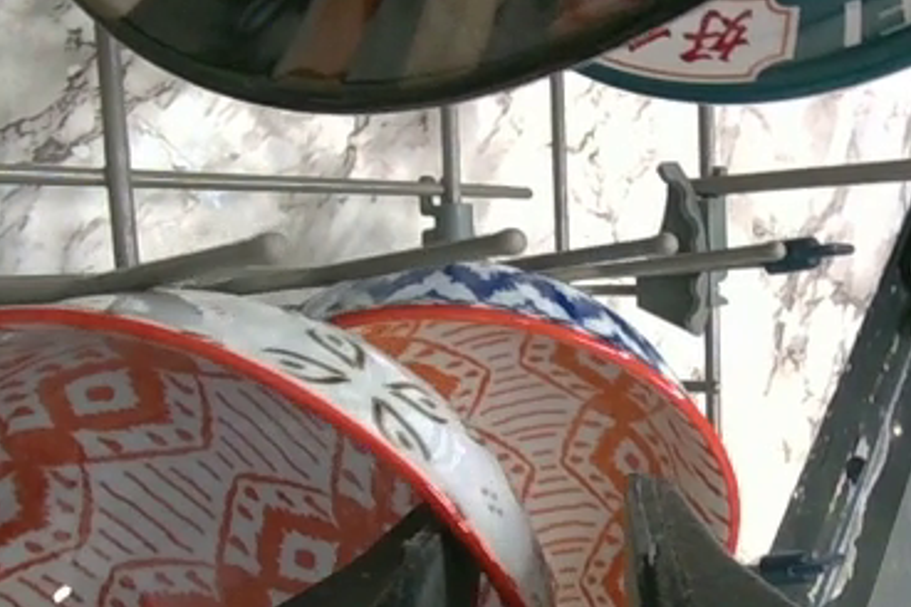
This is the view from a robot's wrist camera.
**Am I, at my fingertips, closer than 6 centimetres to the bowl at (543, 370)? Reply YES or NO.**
YES.

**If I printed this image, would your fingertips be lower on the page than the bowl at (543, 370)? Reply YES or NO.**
YES.

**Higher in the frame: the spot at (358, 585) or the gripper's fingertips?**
The gripper's fingertips.

